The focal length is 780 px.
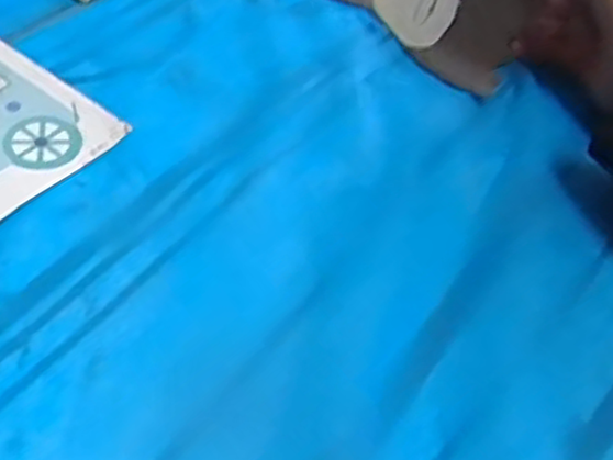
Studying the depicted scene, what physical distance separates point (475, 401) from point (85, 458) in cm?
16.6

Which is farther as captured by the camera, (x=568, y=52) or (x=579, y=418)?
(x=568, y=52)

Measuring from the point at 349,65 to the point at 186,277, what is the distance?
18.0 centimetres

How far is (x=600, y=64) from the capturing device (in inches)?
18.11

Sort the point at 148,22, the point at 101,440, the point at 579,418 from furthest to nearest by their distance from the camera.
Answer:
the point at 148,22
the point at 579,418
the point at 101,440

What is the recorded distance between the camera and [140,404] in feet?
1.057

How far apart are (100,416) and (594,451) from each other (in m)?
0.205

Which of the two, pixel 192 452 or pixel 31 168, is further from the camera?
pixel 31 168

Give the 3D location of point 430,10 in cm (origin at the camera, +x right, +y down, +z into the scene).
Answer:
(7.9, -14.1, 50.4)

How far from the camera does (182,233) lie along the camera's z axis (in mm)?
381

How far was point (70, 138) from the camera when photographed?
0.405 meters

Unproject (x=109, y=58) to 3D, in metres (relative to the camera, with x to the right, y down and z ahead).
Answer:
(-0.117, -0.102, 0.452)

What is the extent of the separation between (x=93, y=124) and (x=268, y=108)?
0.099 meters

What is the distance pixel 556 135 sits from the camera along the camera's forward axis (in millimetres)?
457

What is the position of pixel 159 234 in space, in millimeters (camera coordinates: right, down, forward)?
(-72, 2, 380)

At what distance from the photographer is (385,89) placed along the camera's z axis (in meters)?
0.459

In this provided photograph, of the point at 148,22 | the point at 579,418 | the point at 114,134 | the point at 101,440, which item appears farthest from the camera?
the point at 148,22

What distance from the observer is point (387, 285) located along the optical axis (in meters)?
0.381

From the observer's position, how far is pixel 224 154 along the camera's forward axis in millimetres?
415

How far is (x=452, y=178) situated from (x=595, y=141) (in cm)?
7.3

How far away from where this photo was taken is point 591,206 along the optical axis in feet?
1.398

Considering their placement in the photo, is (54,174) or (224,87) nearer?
(54,174)

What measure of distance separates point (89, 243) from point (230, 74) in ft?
0.479
